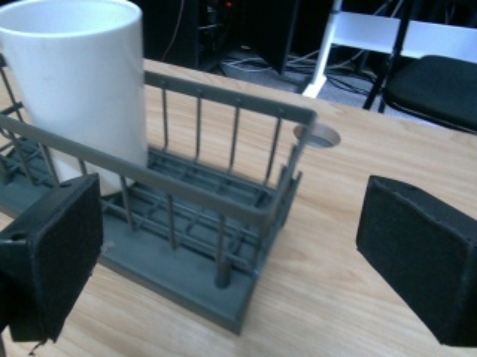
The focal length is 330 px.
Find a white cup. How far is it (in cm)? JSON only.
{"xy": [69, 40], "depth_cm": 13.8}
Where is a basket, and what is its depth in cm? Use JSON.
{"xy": [194, 219], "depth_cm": 21.7}
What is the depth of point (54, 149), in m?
0.168
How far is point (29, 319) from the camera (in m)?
0.065
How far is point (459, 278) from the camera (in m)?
0.063
